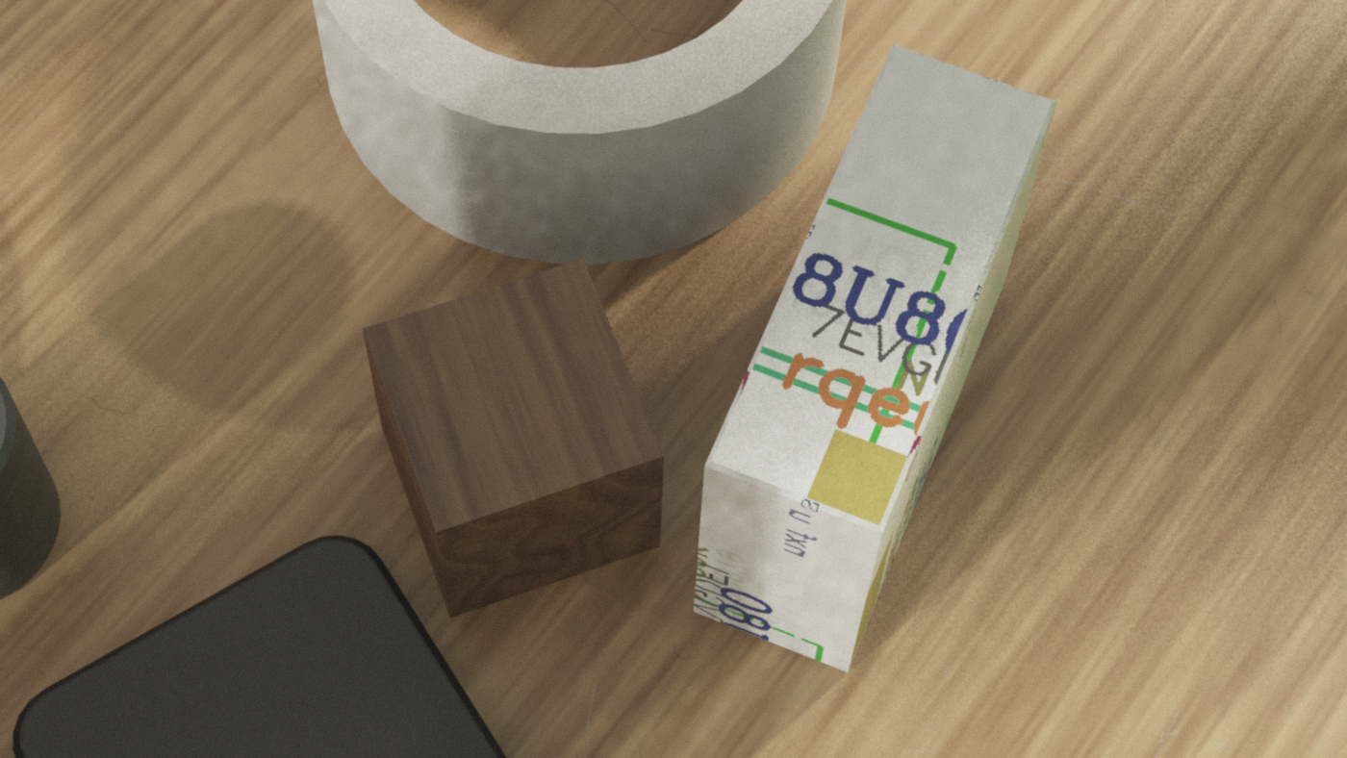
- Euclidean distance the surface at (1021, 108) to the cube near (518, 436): 102 millimeters
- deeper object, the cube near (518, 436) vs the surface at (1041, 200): The surface at (1041, 200)
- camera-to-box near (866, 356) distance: 407 millimeters
